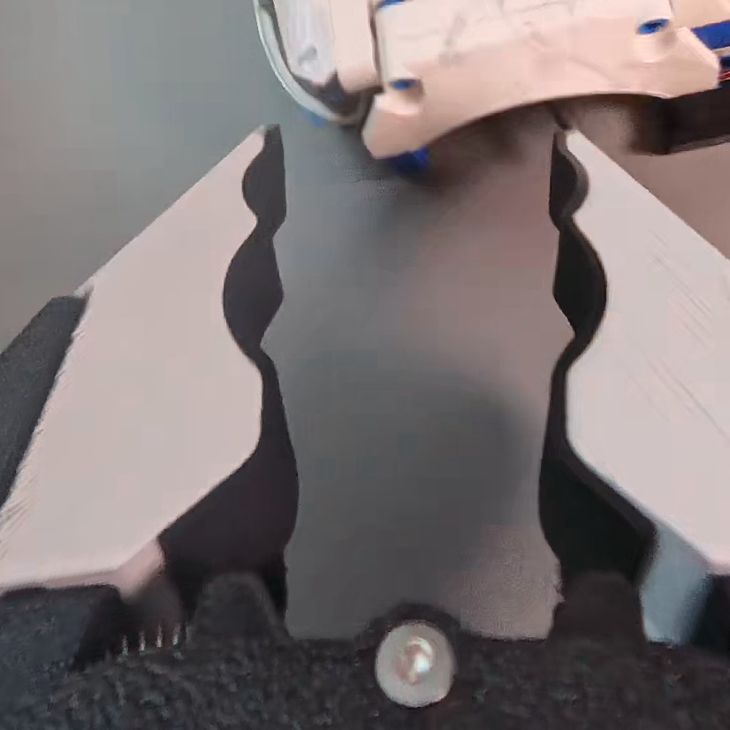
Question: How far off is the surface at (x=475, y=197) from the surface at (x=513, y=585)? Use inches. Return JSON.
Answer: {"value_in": 3.5}

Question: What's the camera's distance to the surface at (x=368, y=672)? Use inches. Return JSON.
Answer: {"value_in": 2.3}

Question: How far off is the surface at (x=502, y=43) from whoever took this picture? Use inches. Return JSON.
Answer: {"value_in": 4.7}

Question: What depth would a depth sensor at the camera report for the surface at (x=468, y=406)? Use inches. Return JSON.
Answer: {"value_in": 6.7}

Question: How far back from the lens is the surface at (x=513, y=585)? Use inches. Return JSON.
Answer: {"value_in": 6.7}

